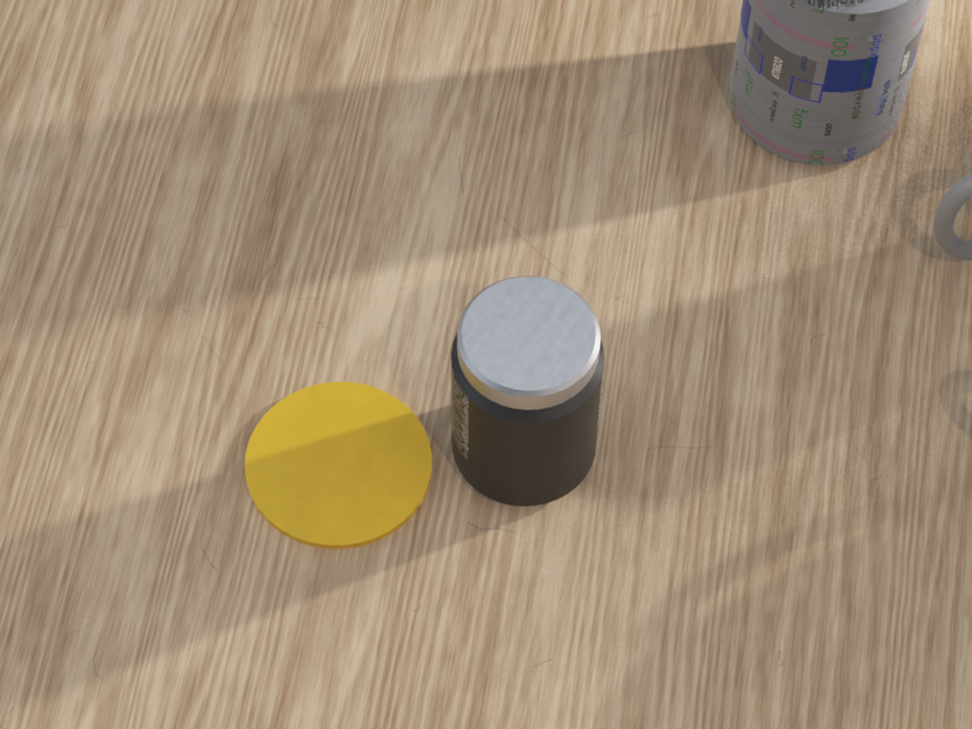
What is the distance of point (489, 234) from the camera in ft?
4.04

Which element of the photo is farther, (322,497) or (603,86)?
(603,86)

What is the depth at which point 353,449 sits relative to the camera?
116.2 centimetres

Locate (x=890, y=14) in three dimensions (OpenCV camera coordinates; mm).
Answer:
(190, -164, 1153)

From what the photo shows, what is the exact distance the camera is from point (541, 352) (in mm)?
1074

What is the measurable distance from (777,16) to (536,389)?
237 mm

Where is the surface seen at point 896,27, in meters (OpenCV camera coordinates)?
(0.194, -0.159, 1.165)

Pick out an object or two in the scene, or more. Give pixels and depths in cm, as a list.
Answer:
- coaster (338, 465): 115.7 cm

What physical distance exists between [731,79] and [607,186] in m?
0.09

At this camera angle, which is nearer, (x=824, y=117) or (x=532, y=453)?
(x=532, y=453)

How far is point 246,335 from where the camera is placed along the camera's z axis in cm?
119.9

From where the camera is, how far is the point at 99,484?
1155 mm

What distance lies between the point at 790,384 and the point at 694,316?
2.33 inches

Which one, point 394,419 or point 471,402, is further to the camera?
point 394,419

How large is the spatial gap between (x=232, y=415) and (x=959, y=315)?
1.178 feet

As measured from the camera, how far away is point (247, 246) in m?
1.23

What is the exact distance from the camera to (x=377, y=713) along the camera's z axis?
109.6 cm

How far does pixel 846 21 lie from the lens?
1151 mm
